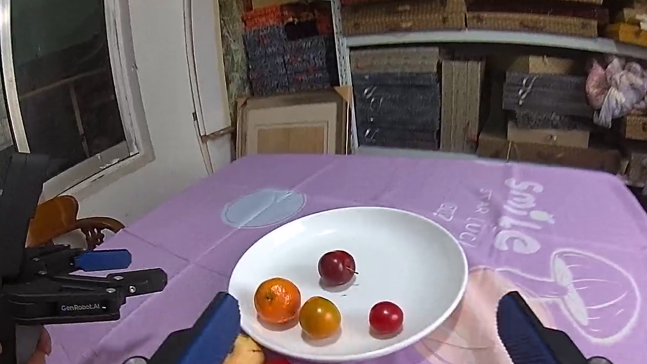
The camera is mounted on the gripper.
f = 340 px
**Say which is more distant from the camera: the white plate near <409, 262> or the smooth orange fruit near <320, 317>. Answer in a sentence.**
The white plate is the more distant one.

**Quick check: width of the smooth orange fruit near <320, 317>? A rough figure will do. Tell me briefly.**
roughly 4 centimetres

